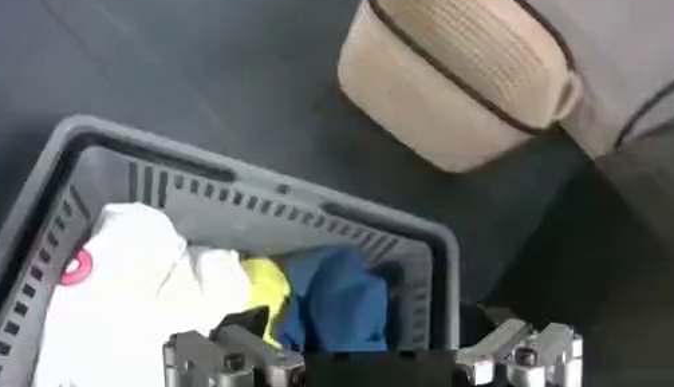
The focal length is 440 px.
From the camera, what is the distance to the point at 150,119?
68.6 cm

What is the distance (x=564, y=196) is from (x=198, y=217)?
755 millimetres

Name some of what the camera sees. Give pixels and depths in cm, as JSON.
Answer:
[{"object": "grey laundry basket", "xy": [255, 180], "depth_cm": 45.2}]

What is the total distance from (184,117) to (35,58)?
0.721ft

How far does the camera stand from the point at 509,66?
83.0cm

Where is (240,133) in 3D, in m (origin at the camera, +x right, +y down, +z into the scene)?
(-0.157, -0.098, 0.732)

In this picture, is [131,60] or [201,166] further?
[131,60]

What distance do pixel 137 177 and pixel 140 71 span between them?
1.065ft

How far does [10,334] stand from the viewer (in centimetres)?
35.7

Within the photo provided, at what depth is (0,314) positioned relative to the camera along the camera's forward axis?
13.40 inches

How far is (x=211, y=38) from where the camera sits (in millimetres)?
795

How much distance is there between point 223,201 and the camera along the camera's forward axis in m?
0.486

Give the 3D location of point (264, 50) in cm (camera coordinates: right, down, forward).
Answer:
(-13.2, -26.3, 82.7)

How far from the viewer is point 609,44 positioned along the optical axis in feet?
2.873

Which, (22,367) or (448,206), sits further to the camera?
(448,206)

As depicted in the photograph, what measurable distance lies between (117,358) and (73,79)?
444mm

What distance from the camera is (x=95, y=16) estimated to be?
0.729 metres

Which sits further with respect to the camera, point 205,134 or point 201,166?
point 205,134
